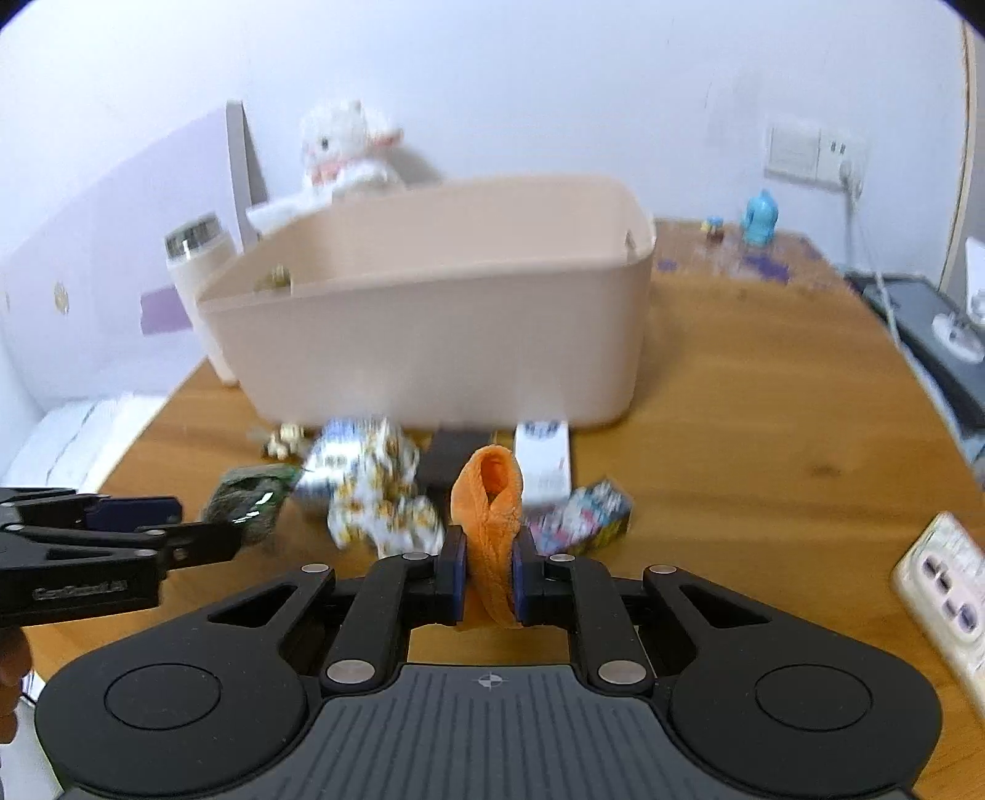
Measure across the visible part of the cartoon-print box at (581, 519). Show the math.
True size ≈ 2.8 cm
Opposite edges: (570, 495), (594, 547)
Size in the image = √((594 − 570)² + (547 − 495)²) = 57 px
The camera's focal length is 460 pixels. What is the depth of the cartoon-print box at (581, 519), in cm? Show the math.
Depth = focal length × true size / size in the image = 460 × 2.8 / 57 = 22.6 cm
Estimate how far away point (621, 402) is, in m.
0.265
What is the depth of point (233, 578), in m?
0.231
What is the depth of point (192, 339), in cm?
75.1
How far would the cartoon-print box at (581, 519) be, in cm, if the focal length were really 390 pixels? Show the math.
Depth = focal length × true size / size in the image = 390 × 2.8 / 57 = 19.2 cm
